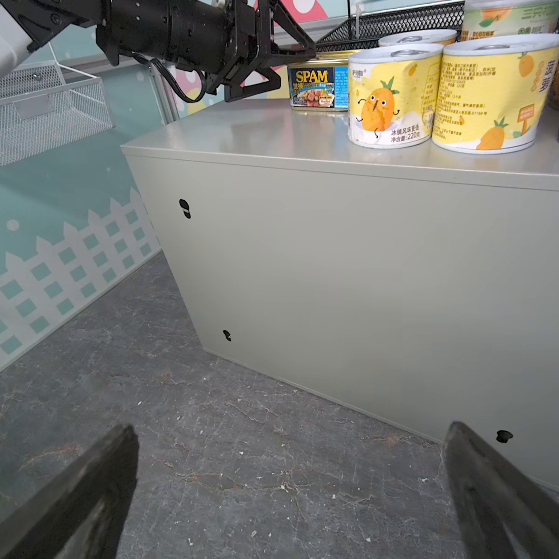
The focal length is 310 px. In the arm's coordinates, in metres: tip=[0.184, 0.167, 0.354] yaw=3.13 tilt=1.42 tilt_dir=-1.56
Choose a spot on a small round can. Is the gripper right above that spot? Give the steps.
Small round can: pixel (392, 80)
Where the gripper would land: below the picture
Error right in the picture ≈ 0.088 m
Error up in the picture ≈ 0.225 m
Picture right, in the arm's axes = (cos(yaw), sin(yaw)) = (cos(3.13), sin(3.13)) = (-1.000, 0.012)
Picture up, in the arm's axes = (-sin(yaw), cos(yaw)) = (-0.012, -1.000)
Move = error right × picture right + error up × picture up = 0.088 × (-1.000, 0.012) + 0.225 × (-0.012, -1.000) = (-0.091, -0.224) m
Target = tip + move = (0.184, 0.167) + (-0.091, -0.224) = (0.093, -0.057) m
Distance to move = √((-0.091)² + (-0.224)²) = 0.242 m
Lined up (within 0.02 m)? 0.242 ≥ 0.02, so no
